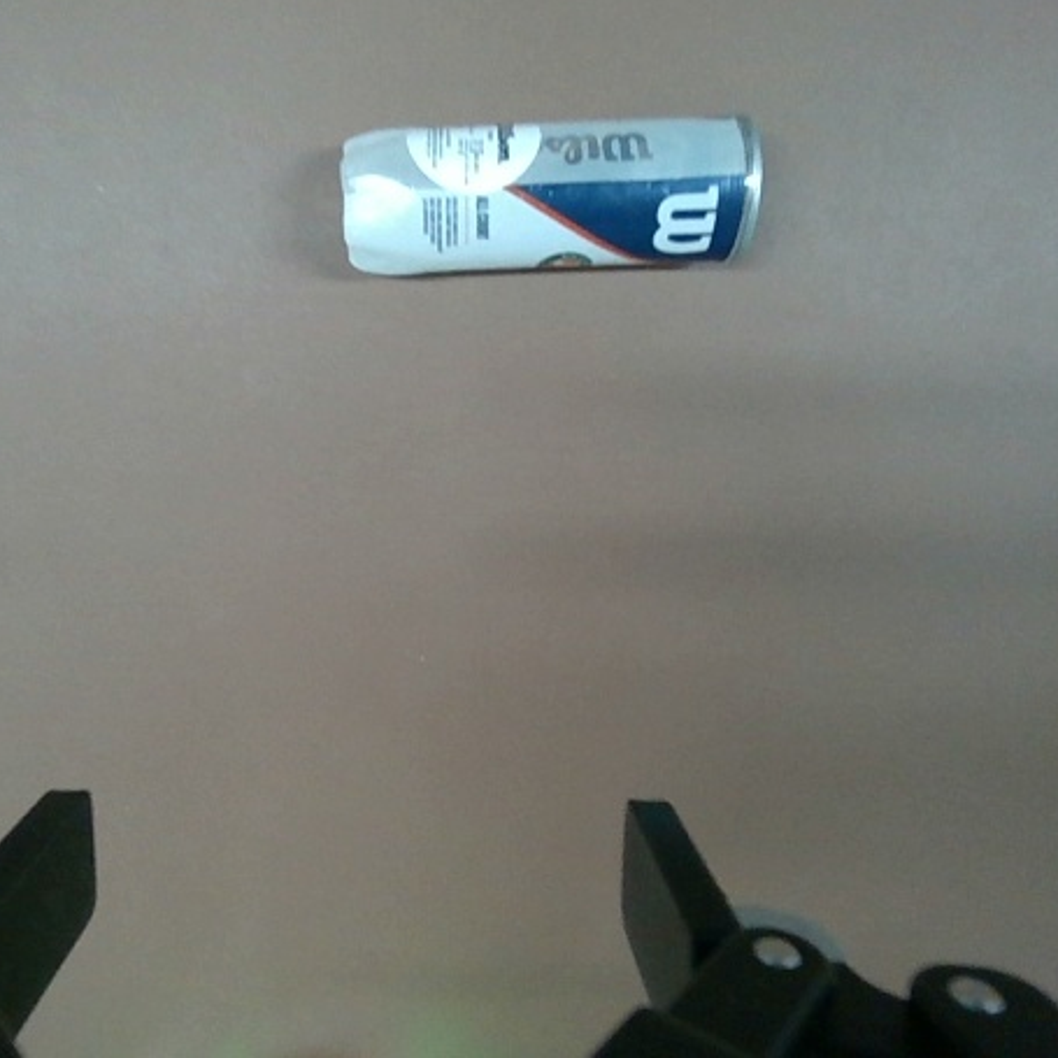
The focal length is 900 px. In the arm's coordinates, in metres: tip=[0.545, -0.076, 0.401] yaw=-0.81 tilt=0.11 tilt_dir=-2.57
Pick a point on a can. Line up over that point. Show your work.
Can: pixel (573, 191)
Spot straight below the gripper: (413, 481)
Offset right in the picture ≈ 0.086 m
Offset up in the picture ≈ 0.161 m
Picture right, in the arm's axes = (cos(yaw), sin(yaw)) = (cos(-0.81), sin(-0.81)) = (0.689, -0.724)
Picture up, in the arm's axes = (-sin(yaw), cos(yaw)) = (0.724, 0.689)
Move = offset right × picture right + offset up × picture up = 0.086 × (0.689, -0.724) + 0.161 × (0.724, 0.689) = (0.176, 0.049) m
Goal = tip + move = (0.545, -0.076) + (0.176, 0.049) = (0.721, -0.027) m
Length of the move = √(0.176² + 0.049²) = 0.183 m
Already lined up (within 0.02 m)? 0.183 ≥ 0.02, so no
